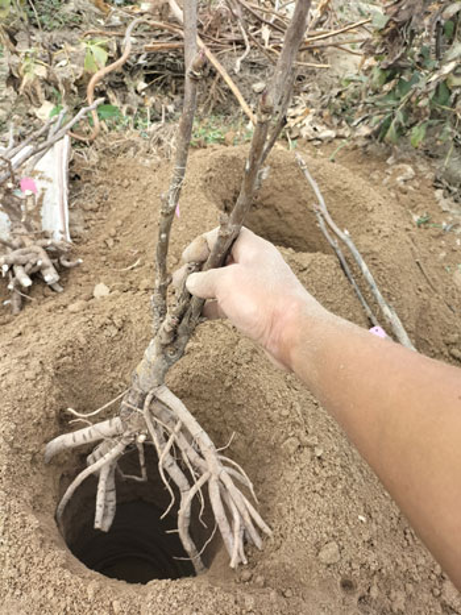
Along the camera's viewing axis, the wooden stick at (358, 261) is 1156 mm out.
